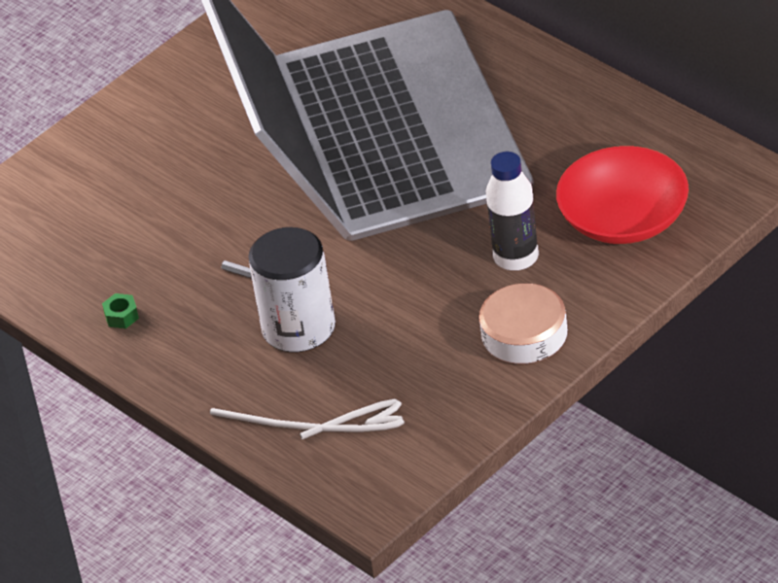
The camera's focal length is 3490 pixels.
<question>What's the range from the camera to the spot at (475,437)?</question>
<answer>11.1 feet.</answer>
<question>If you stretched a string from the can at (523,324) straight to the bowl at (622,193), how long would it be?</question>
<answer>0.8 feet.</answer>
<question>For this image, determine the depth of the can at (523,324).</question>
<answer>11.3 feet.</answer>
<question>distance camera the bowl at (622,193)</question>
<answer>11.8 feet.</answer>
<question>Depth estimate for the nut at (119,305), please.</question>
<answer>11.7 feet.</answer>
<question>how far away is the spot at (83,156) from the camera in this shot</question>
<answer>12.2 feet.</answer>
